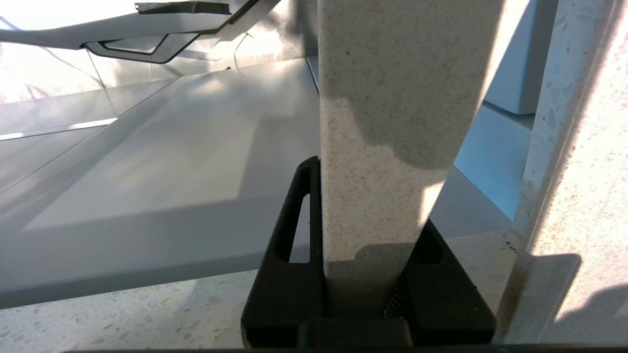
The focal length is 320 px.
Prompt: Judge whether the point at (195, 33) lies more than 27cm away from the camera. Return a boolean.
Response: True

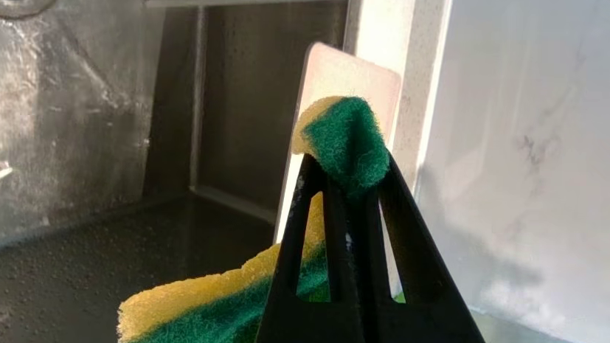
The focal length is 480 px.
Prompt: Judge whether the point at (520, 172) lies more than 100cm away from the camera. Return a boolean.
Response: False

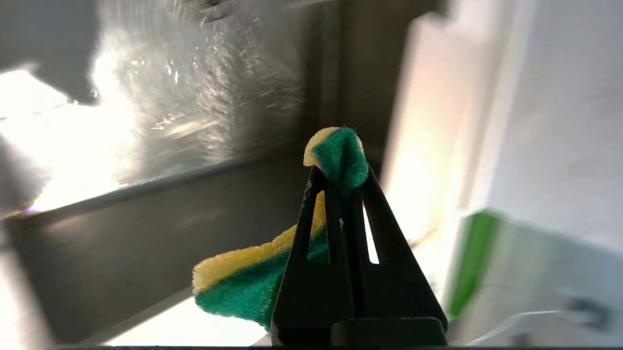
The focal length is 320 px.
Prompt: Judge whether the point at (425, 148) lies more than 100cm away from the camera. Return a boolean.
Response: False

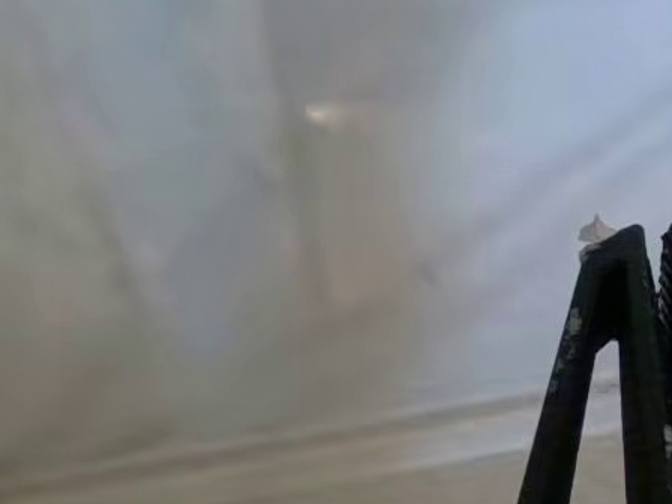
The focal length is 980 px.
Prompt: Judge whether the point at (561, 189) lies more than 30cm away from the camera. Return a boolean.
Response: True

